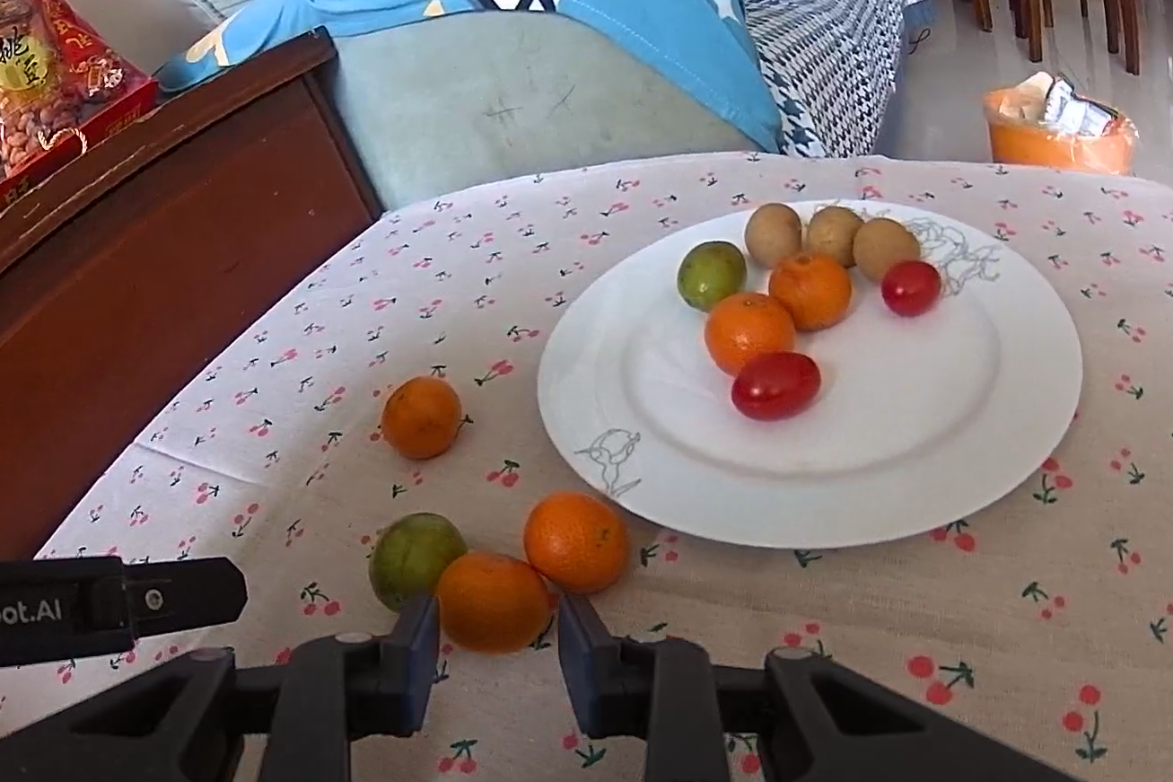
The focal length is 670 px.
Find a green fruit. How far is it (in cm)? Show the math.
Location: (418, 546)
Opposite edges: (378, 598), (443, 518)
Span in the image = √((443 − 378)² + (598 − 518)²) = 103 px
True span ≈ 3.1 cm
Depth = focal length × true span ÷ span in the image = 670 × 3.1 ÷ 103 = 20.2 cm
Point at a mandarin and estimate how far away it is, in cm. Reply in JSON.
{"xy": [748, 327], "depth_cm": 20.9}
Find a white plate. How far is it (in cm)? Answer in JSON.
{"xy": [937, 412], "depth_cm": 17.6}
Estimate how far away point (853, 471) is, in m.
0.173
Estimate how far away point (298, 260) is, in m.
0.477
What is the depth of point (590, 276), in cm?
33.1
